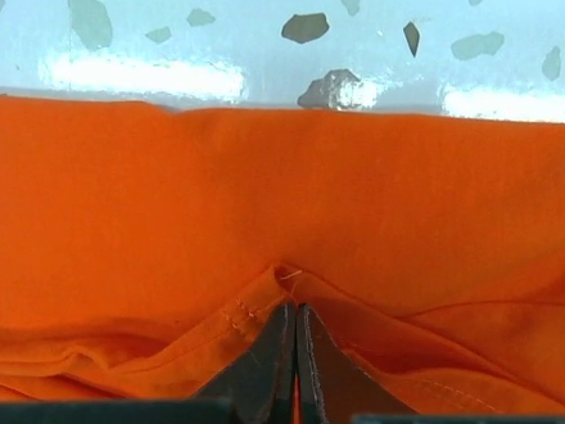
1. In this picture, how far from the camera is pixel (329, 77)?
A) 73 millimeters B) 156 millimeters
B) 156 millimeters
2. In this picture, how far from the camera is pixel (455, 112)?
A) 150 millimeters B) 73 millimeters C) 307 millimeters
A) 150 millimeters
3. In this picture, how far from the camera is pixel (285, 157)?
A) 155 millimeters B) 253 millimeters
A) 155 millimeters
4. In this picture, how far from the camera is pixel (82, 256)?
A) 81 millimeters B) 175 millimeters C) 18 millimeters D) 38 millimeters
B) 175 millimeters
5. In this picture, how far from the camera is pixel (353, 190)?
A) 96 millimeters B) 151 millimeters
B) 151 millimeters
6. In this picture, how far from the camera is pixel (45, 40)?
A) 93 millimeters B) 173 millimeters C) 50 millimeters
B) 173 millimeters
